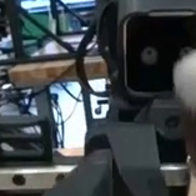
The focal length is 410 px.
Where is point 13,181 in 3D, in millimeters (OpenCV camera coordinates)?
(-38, 38, 191)

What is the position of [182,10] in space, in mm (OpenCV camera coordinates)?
(39, -40, 182)

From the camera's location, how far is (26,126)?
0.604 feet

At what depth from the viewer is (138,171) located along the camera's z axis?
152 millimetres

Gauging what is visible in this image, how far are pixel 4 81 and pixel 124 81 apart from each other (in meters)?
1.550

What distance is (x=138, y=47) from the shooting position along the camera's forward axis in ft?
0.640

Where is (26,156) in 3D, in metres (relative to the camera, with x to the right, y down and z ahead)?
(-0.033, 0.028, 0.197)

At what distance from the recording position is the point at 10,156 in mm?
197

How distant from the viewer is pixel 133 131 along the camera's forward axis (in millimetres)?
169

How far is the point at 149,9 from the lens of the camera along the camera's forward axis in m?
0.184

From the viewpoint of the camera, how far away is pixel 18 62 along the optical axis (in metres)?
1.725

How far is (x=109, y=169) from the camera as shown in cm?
9.4

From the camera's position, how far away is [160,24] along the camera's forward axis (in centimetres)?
18.6
